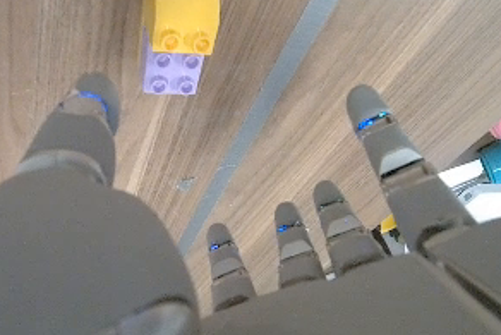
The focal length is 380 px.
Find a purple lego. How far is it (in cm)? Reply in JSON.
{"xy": [172, 69], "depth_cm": 20.9}
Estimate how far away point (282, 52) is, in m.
0.257
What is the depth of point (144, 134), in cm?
28.5
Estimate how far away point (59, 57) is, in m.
0.223
